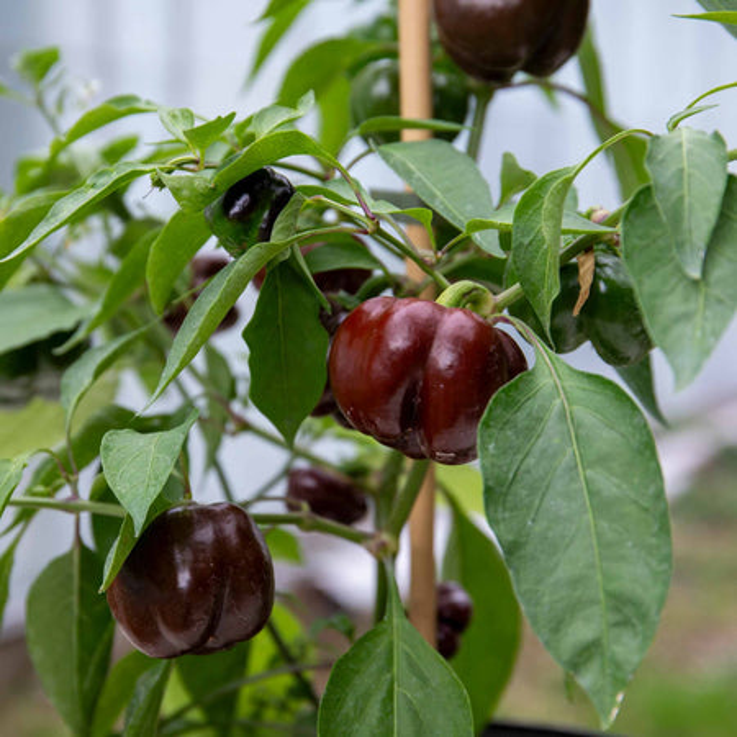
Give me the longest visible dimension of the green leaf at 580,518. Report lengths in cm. The physical length of the green leaf at 580,518 comes to roughly 7.8 centimeters.
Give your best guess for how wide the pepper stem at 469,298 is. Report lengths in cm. Measured across, the pepper stem at 469,298 comes to 0.6 centimeters.
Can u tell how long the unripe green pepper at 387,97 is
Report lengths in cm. Measured end to end, the unripe green pepper at 387,97 is approximately 3.9 centimeters.
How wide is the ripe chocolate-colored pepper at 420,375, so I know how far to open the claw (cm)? To grasp the ripe chocolate-colored pepper at 420,375, the gripper must open about 3.9 centimeters.
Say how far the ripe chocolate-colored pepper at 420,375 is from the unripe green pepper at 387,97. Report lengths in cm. distance from the ripe chocolate-colored pepper at 420,375 to the unripe green pepper at 387,97 is roughly 18.7 centimeters
